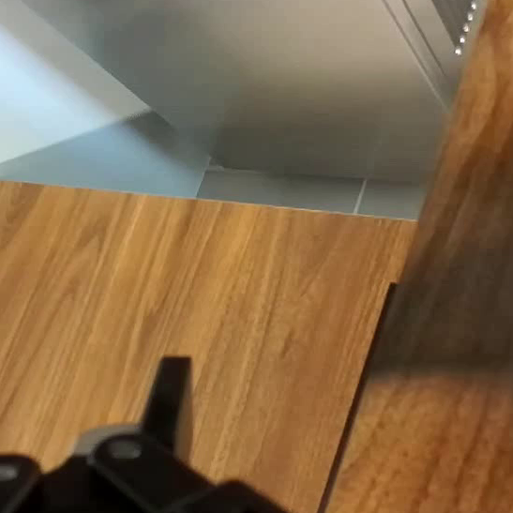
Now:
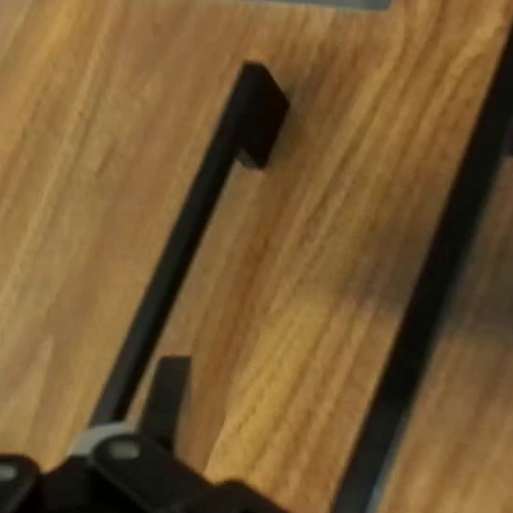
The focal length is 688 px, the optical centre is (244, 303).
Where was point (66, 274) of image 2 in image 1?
[264, 435]
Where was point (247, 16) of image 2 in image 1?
[386, 230]
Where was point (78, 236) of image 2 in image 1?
[271, 405]
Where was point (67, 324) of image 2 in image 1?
[268, 475]
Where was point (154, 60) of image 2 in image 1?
[316, 264]
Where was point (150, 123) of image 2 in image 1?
[318, 315]
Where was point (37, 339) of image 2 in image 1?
hidden
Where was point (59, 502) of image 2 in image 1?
on the gripper
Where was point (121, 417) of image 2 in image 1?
out of view
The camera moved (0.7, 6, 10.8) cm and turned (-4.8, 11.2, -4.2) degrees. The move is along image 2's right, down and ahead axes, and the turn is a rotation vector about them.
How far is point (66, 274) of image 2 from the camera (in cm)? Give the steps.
In image 1: (264, 435)
Lens distortion: small
Corrected for the turn = (264, 435) rotated by (4.8, -11.2, 4.2) degrees = (121, 374)
Parallax in y = 374 - 274 = 100 px
Pixels from centre = 374 - 303 = 71 px
Depth = (focal length * move down - pixels from centre * move ahead) / parallax = (688 * 6 - 71 * 10.8) / 100 = (4128 - 766.8) / 100 = 3361.2 / 100 = 33.6 cm
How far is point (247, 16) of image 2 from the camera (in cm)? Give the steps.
In image 1: (386, 230)
Lens distortion: small
Corrected for the turn = (386, 230) rotated by (4.8, -11.2, 4.2) degrees = (257, 179)
Parallax in y = 179 - 16 = 163 px
Pixels from centre = 179 - 303 = -124 px
Depth = (focal length * move down - pixels from centre * move ahead) / parallax = (688 * 6 - (-124) * 10.8) / 163 = (4128 - (-1339.2)) / 163 = 5467.2 / 163 = 33.5 cm
